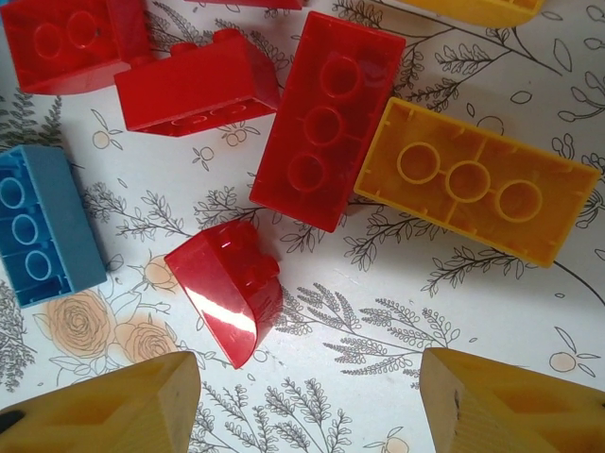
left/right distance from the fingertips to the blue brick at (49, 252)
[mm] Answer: 109 mm left
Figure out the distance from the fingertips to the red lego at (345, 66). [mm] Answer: Around 90 mm
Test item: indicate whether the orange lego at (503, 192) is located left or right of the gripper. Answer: Right
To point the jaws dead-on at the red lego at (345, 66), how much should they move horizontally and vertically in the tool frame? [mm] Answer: 12 mm right and 68 mm up
